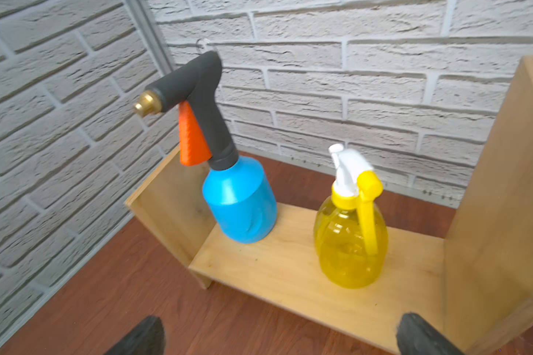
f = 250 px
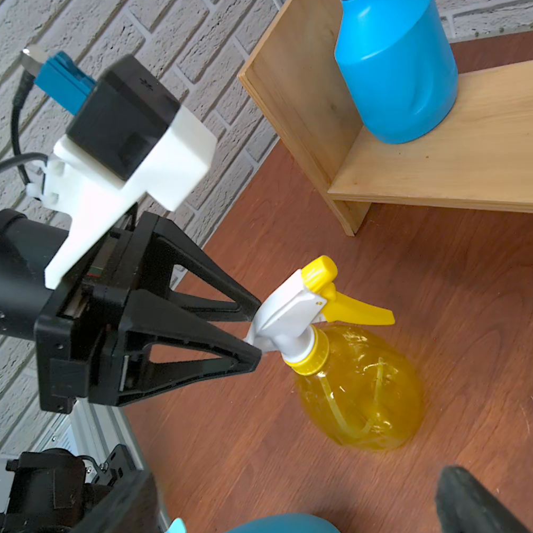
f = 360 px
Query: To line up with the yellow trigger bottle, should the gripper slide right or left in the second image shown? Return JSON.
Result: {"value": "right"}
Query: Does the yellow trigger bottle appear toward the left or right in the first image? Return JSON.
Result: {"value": "right"}
